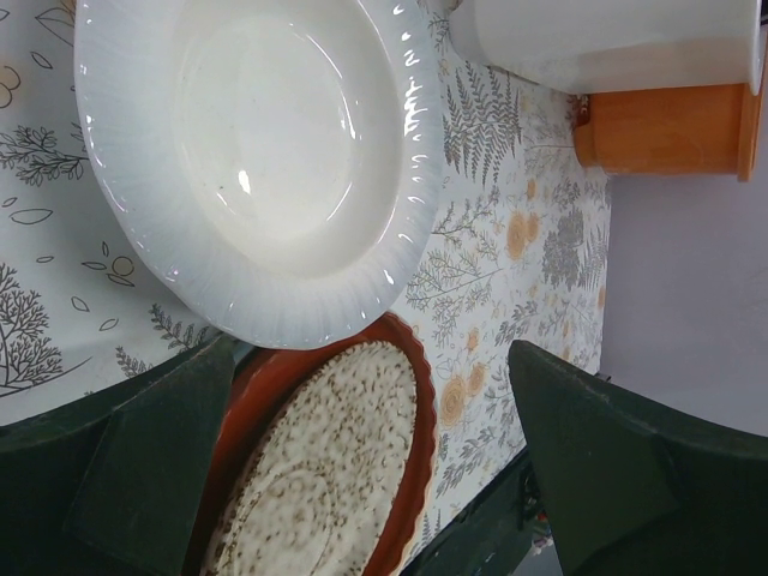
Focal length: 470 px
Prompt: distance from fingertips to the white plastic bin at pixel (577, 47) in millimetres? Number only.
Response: 243

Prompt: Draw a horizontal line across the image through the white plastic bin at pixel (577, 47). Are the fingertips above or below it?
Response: below

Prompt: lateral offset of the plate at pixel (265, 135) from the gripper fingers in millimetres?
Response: 46 to the left

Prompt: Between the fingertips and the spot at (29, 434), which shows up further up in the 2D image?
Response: the fingertips

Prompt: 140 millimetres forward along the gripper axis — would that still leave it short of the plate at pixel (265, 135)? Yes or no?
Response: no

